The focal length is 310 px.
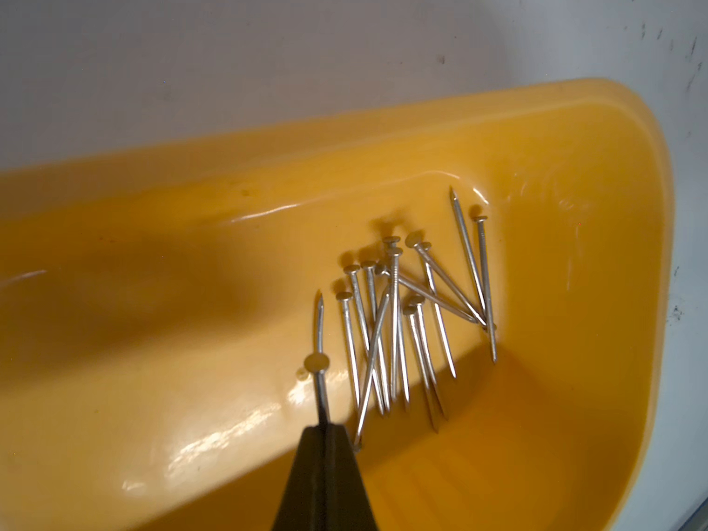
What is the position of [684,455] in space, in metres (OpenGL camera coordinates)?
(0.341, -0.184, -0.355)

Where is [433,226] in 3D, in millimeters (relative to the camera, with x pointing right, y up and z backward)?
(36, 17, -149)

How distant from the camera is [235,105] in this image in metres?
0.105

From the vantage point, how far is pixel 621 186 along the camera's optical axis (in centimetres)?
11.3

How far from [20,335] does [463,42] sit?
19.5cm

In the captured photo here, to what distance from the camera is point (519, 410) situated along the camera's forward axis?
0.169m

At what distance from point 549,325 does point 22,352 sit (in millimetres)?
203

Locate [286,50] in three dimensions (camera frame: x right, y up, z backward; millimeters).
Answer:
(-25, 72, -110)

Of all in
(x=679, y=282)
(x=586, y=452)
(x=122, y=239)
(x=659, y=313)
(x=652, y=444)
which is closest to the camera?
(x=122, y=239)

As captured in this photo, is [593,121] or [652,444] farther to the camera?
[652,444]

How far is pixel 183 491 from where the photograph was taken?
118 mm

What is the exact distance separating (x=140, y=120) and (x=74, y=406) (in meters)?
0.090

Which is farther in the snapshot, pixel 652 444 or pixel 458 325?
pixel 652 444

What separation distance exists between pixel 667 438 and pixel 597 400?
0.286m

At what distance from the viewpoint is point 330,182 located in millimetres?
120

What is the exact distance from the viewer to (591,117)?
0.307ft

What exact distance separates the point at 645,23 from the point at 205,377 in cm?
29.9

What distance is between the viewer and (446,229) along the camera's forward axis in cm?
15.2

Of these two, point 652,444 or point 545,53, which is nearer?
point 545,53

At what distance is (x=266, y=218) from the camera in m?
0.113

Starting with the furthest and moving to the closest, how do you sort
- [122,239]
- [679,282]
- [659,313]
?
[679,282], [659,313], [122,239]

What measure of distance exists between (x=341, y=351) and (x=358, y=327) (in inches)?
0.49

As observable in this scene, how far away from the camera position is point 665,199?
0.110 metres
